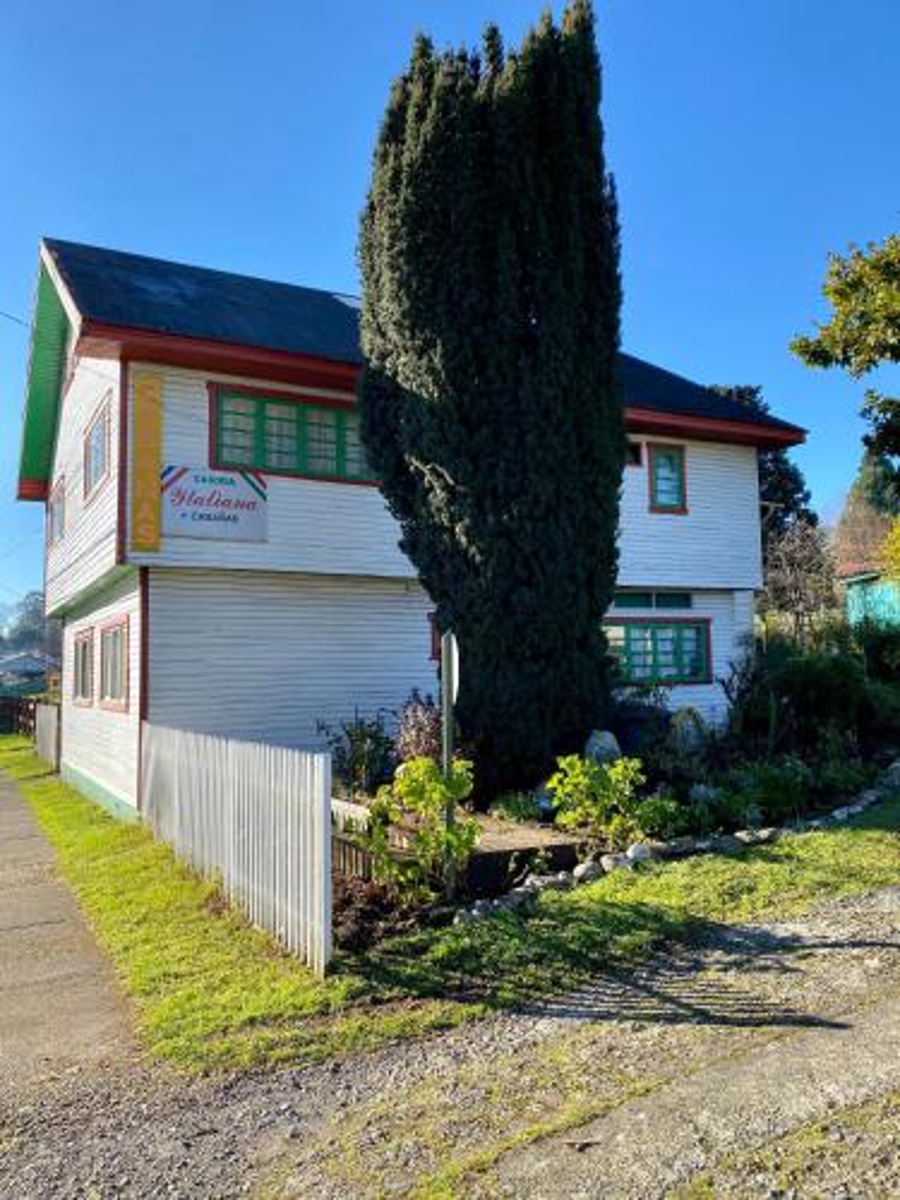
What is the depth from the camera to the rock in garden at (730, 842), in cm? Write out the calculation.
Edge pixels: (712, 844), (744, 843)
True size across the view: about 26.0 cm
Size in the image = sqrt((744 - 712)^2 + (844 - 843)^2) = 32 px
Focal length: about 940 px
Depth = focal length * true size / size in the image = 940 * 26.0 / 32 = 763.8 cm
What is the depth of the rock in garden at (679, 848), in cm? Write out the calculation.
Edge pixels: (655, 853), (702, 843)
True size across the view: about 38.9 cm
Size in the image = sqrt((702 - 655)^2 + (853 - 843)^2) = 48 px
Depth = focal length * true size / size in the image = 940 * 38.9 / 48 = 761.8 cm
